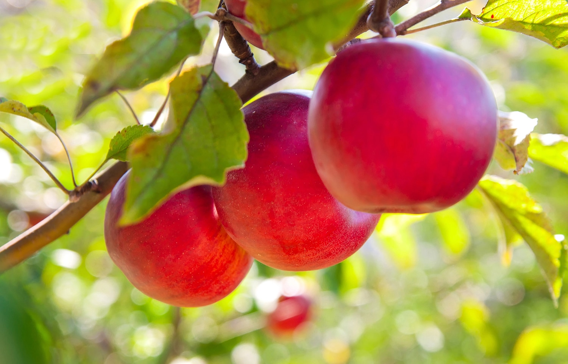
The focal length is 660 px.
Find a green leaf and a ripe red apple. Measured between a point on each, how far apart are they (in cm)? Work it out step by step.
Green leaf: at (187, 143), depth ≈ 25.1 cm
Ripe red apple: at (400, 127), depth ≈ 24.3 cm
Gap in the image plane ≈ 7.9 cm
Depth gap = 25.1 - 24.3 = 0.8 cm
Straight-line distance = sqrt(gap in the image plane^2 + depth gap^2) = sqrt(7.9^2 + 0.8^2) = 7.9 cm
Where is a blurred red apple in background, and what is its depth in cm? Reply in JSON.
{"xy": [289, 315], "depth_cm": 90.5}
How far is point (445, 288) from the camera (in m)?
1.209
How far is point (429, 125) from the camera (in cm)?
24.3
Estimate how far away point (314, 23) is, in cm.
23.2
